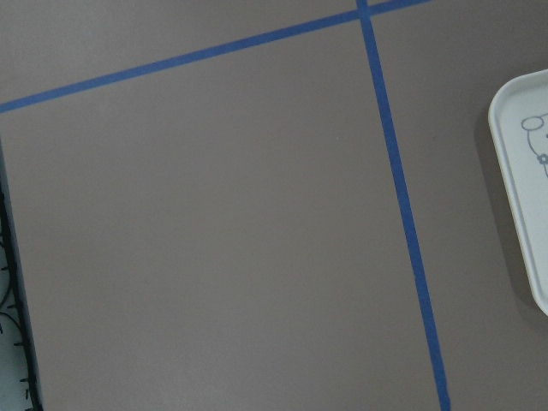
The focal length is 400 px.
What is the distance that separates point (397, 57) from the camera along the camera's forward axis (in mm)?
363

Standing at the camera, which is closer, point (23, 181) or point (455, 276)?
point (455, 276)

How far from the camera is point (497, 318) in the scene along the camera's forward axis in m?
0.35

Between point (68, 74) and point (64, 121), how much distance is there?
0.05m

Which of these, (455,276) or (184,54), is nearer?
(455,276)

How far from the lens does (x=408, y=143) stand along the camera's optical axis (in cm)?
36.1

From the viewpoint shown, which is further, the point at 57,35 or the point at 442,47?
the point at 57,35

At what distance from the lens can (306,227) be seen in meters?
0.37

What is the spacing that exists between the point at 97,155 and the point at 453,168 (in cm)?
34.4

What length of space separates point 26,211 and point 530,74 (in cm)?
49.7

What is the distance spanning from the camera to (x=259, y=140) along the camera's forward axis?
15.01 inches

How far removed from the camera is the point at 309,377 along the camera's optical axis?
370 mm

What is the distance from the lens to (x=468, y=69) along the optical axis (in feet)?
1.16

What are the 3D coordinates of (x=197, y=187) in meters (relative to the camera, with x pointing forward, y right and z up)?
(0.390, -0.075, 0.019)

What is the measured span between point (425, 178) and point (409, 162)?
20 millimetres

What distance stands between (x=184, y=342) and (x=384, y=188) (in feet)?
0.79

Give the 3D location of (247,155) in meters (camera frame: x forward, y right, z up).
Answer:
(0.383, -0.026, 0.050)

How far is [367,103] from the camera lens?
0.37 m

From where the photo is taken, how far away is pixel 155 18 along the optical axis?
399 millimetres

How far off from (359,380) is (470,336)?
10.6cm

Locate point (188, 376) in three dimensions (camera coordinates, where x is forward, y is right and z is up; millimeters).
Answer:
(388, -83, -164)
